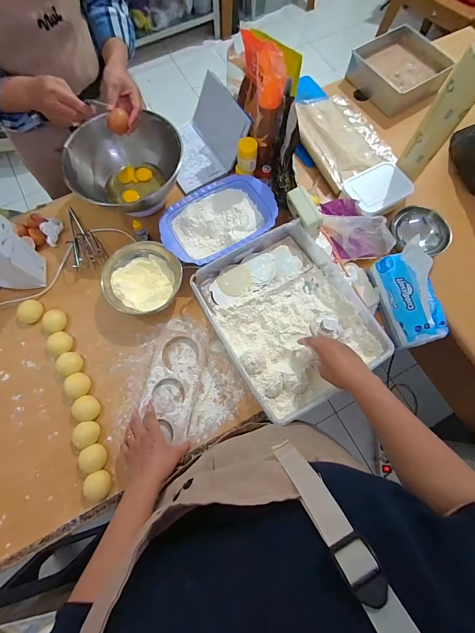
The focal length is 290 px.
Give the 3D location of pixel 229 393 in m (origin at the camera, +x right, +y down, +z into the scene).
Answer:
(-0.016, 0.162, 0.618)

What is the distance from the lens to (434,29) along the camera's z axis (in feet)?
5.435

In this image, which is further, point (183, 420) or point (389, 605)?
point (183, 420)

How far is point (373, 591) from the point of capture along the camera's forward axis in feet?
0.561

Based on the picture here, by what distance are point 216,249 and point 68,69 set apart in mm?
469

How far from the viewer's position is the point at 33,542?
1.794 feet

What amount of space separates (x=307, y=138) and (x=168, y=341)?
636mm

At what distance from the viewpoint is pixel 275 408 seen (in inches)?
23.00

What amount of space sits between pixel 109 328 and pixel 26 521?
15.58 inches

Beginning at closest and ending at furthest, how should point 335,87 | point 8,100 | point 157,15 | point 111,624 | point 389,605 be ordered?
point 389,605, point 111,624, point 8,100, point 335,87, point 157,15

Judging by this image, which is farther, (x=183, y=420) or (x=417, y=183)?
(x=417, y=183)

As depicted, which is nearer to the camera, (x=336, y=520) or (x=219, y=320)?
(x=336, y=520)

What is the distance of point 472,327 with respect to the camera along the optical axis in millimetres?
786

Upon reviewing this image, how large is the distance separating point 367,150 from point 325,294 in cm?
44.5

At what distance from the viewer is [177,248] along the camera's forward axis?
2.141 feet

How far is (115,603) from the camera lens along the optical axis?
19.7cm

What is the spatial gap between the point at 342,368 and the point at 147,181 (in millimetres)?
638

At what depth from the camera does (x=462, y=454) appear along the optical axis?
111.2 centimetres

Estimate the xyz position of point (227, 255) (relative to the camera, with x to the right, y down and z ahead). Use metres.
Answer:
(-0.021, -0.135, 0.650)

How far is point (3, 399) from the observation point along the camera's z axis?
2.041ft

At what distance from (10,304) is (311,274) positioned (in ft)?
2.326

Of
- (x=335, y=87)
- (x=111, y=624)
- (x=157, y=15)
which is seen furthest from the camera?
(x=157, y=15)

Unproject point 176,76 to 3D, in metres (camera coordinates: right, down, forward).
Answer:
(-0.436, -1.710, 2.092)
